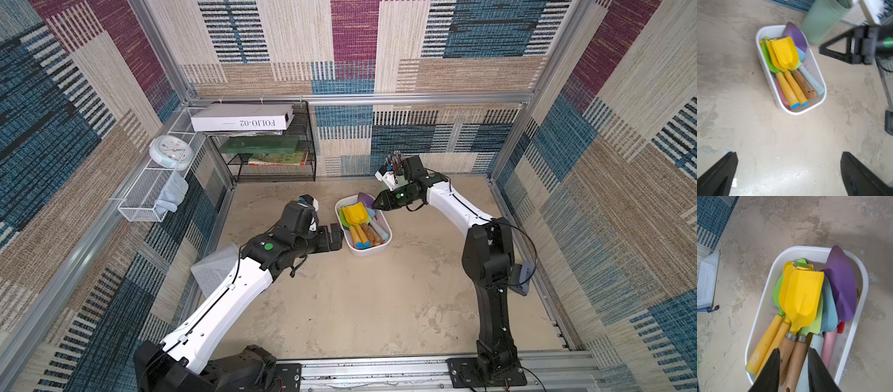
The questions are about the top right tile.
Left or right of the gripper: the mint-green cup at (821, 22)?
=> Right.
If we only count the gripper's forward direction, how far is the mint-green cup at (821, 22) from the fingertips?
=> 36.7 cm.
